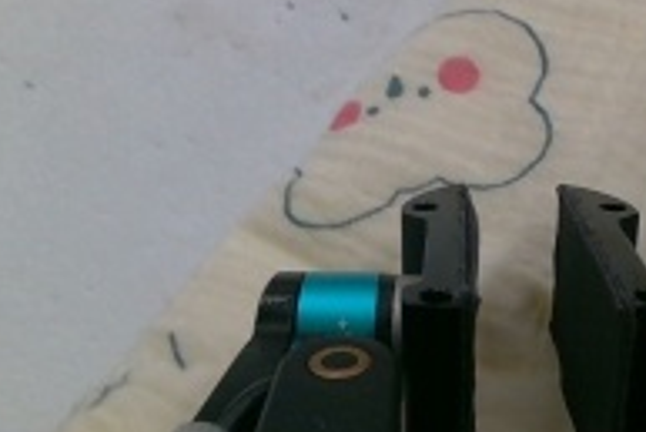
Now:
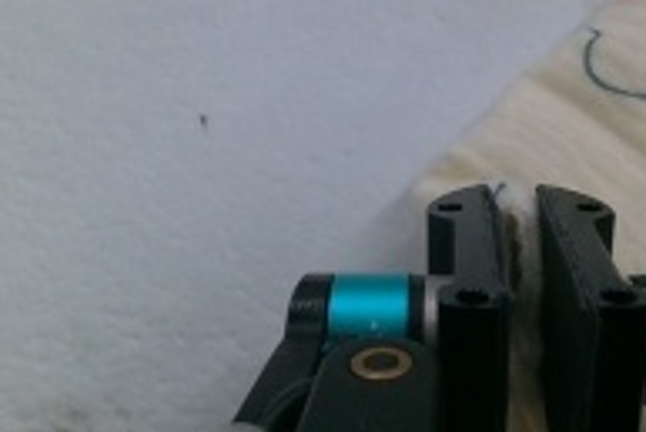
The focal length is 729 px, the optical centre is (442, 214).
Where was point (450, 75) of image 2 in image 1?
[196, 197]
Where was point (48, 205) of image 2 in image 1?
out of view
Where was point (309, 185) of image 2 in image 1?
[47, 324]
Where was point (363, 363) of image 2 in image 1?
on the gripper
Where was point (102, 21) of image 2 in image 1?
out of view
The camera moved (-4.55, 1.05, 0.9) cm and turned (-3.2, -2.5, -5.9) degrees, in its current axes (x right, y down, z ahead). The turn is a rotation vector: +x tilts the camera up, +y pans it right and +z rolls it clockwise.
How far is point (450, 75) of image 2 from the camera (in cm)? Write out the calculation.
Same point in image 1: (196, 197)
Lens distortion: small
Corrected for the turn = (196, 197) rotated by (3.2, 2.5, 5.9) degrees = (235, 133)
Shift in x = 235 - 450 = -215 px
Pixels from centre = 235 - 442 = -207 px
Depth = (focal length * move right - pixels from centre * move ahead) / shift = (729 * (-4.55) - (-207) * 0.9) / (-215) = (-3316.95 - (-186.3)) / (-215) = -3130.65 / (-215) = 14.6 cm
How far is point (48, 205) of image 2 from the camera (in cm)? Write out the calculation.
Same point in image 1: out of view, so can't triangulate
Estimated depth: about 12.3 cm
